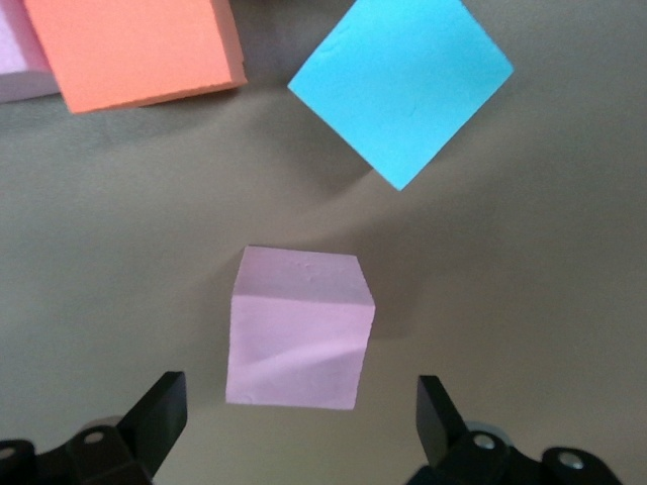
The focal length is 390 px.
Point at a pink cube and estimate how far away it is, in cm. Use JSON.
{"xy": [298, 329], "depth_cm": 17.5}
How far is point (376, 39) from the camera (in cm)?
13.6
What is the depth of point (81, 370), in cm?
24.4
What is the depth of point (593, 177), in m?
0.220
